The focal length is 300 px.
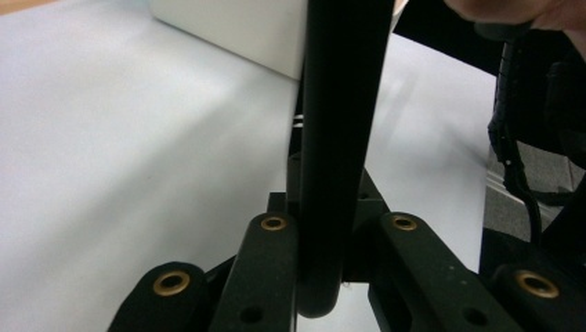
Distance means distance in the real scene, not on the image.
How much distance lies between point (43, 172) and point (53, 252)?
0.211 feet

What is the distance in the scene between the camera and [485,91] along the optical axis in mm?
394

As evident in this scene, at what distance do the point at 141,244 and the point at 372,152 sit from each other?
199 mm

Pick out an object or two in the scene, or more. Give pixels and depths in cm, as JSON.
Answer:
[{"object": "case", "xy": [342, 139], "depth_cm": 6.1}]

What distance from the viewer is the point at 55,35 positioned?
305 millimetres

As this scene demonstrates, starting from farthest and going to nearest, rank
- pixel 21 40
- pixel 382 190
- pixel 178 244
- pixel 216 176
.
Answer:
pixel 21 40
pixel 382 190
pixel 216 176
pixel 178 244

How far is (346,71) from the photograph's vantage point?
2.12 inches

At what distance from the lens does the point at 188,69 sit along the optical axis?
12.04 inches

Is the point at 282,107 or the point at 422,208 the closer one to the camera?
the point at 422,208

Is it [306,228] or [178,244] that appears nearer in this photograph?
[306,228]

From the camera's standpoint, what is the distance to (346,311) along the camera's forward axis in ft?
0.594

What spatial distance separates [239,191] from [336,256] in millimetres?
154

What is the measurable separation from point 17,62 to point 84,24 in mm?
89

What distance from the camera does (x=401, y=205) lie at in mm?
242

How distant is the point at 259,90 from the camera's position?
0.997 ft

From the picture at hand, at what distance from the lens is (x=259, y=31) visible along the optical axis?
29.9 centimetres

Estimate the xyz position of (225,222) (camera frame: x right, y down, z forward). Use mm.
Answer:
(-46, 38, 205)

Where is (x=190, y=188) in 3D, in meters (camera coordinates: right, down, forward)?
(-0.074, 0.016, 0.216)
